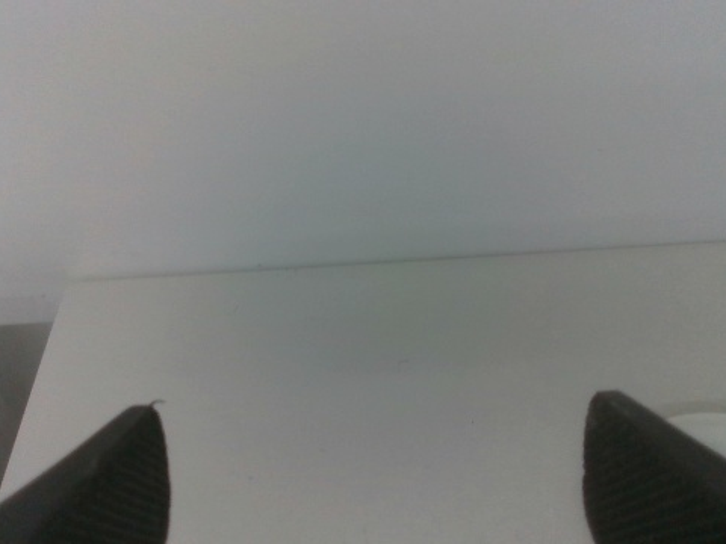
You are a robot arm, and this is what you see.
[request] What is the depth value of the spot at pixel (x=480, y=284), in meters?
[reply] 0.623
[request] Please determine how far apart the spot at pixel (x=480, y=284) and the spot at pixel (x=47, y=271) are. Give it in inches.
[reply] 15.6
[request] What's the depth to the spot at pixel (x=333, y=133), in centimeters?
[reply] 55.2
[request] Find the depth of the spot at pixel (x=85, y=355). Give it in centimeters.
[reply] 57.3
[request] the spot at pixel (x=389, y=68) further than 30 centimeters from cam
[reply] yes
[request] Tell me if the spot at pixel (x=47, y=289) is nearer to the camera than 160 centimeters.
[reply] yes
